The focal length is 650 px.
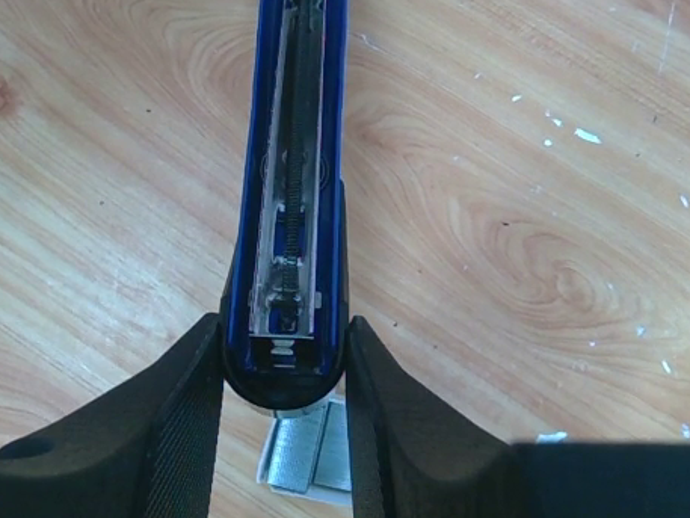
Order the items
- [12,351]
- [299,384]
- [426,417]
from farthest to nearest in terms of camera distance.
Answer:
[12,351] > [299,384] > [426,417]

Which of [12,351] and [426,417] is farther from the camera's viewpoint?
[12,351]

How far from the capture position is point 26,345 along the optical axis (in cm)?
20.7

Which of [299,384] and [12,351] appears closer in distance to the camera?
[299,384]

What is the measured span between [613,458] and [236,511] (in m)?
0.193

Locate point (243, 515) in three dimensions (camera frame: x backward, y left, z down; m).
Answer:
(-0.207, 0.033, 0.082)

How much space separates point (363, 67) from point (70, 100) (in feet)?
0.325

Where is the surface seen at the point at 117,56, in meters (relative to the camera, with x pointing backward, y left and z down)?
(-0.213, 0.077, -0.068)

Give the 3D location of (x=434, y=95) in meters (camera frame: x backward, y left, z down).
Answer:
(-0.217, -0.029, -0.054)

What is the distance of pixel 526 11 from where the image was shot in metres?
0.219

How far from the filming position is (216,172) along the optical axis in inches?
8.36

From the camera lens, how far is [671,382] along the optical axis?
0.215 meters

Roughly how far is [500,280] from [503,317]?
0.012m

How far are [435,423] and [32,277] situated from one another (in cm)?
16.8

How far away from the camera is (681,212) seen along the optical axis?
0.218 metres

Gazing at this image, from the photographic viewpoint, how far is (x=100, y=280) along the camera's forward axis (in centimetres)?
20.9

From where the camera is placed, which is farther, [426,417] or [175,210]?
[175,210]

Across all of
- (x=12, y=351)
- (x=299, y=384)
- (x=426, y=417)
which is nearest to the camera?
(x=426, y=417)

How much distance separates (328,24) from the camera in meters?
0.160

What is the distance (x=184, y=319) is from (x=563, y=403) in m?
0.126

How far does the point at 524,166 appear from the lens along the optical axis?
217 mm

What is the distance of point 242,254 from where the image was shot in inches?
5.44
